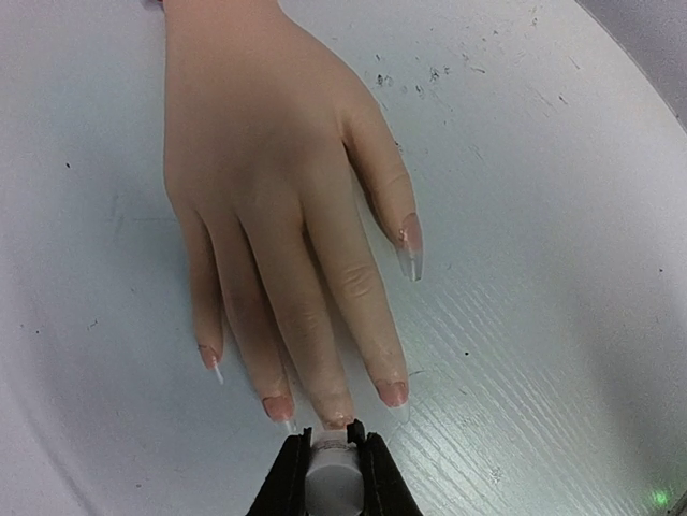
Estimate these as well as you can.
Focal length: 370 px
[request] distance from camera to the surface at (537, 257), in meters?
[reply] Roughly 0.141 m
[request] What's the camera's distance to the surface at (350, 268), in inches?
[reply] Roughly 4.6 in
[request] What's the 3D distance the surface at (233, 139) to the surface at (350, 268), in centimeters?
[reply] Roughly 5.8 cm
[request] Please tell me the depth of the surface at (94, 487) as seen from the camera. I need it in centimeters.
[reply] Roughly 13.1 cm
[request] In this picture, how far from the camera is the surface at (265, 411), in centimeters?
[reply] Roughly 13.2 cm
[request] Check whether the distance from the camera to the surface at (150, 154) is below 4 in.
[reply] No
